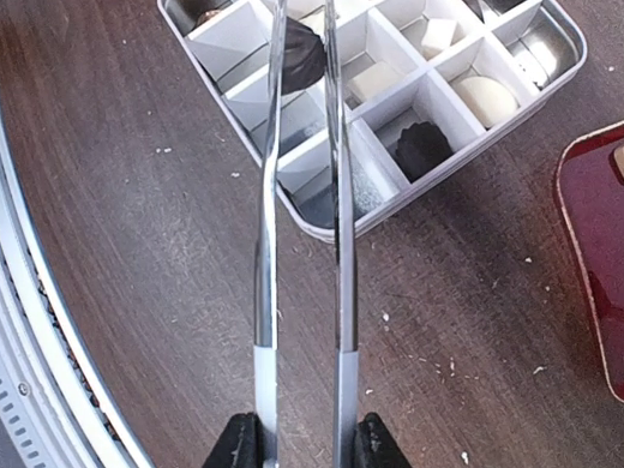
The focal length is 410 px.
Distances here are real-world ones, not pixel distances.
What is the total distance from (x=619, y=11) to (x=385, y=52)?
20.7 cm

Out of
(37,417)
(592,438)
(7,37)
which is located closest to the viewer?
(592,438)

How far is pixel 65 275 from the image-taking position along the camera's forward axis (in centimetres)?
25.2

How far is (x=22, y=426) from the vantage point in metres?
0.247

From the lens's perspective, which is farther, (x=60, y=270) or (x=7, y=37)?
(x=7, y=37)

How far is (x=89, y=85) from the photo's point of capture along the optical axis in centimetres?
26.1

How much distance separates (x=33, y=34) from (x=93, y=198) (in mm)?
187

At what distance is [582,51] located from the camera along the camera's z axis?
16.3 cm

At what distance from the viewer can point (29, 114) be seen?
26.8 centimetres

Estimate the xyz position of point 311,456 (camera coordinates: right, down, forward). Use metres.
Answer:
(0.000, 0.136, 0.223)

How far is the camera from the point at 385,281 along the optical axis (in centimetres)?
22.6

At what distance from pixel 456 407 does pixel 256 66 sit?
24.0cm

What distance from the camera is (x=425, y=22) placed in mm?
208

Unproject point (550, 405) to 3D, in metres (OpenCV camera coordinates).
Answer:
(0.147, 0.107, 0.207)

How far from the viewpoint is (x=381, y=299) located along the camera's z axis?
0.225m

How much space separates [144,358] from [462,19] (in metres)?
0.276
